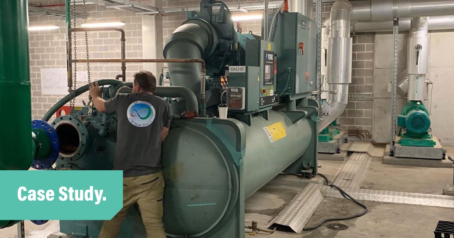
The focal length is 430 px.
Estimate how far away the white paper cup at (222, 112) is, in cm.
289.5
